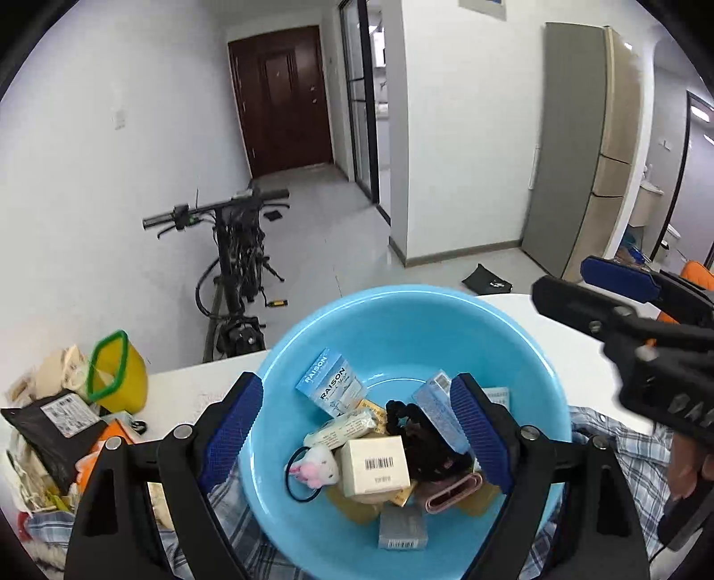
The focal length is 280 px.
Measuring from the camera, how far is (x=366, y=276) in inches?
67.48

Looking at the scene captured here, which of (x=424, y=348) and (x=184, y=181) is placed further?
(x=184, y=181)

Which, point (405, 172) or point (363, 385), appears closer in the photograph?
point (363, 385)

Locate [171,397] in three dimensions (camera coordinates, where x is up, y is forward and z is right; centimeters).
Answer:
(-16.5, 36.9, -31.6)

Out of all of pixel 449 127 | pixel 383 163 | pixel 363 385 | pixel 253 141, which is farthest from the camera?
pixel 253 141

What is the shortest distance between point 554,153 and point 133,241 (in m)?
2.228

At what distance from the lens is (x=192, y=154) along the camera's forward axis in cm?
138.5

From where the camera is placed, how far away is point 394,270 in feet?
5.721

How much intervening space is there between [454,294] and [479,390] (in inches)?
7.74

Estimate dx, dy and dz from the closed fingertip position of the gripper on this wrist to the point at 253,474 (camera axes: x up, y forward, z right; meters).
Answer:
(-0.108, 0.051, -0.085)

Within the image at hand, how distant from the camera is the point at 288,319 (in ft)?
4.896

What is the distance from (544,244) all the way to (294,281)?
173.7cm

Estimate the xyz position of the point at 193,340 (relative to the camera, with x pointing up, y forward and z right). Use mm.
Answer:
(-196, 1183, -816)

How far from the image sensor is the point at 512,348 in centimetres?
24.8

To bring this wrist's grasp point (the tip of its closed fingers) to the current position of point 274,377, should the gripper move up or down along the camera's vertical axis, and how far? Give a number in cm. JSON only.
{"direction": "down", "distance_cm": 3.7}

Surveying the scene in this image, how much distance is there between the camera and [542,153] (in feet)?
4.196

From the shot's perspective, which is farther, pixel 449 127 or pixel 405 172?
pixel 405 172

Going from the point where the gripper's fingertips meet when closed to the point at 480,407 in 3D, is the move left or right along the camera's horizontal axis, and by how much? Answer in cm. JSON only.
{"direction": "right", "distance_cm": 4.4}

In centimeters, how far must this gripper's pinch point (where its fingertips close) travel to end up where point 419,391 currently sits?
15.0

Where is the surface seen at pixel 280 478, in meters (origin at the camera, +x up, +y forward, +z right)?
(-0.156, 0.197, -0.067)

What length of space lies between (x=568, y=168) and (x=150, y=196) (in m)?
2.223

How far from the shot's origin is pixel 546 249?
1542 millimetres

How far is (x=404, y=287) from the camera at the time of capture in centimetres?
29.1

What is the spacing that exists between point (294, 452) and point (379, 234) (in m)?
1.988

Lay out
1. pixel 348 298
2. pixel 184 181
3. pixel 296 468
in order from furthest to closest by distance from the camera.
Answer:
1. pixel 184 181
2. pixel 348 298
3. pixel 296 468

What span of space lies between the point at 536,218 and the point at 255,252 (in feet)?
6.004

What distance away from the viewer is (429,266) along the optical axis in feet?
5.731
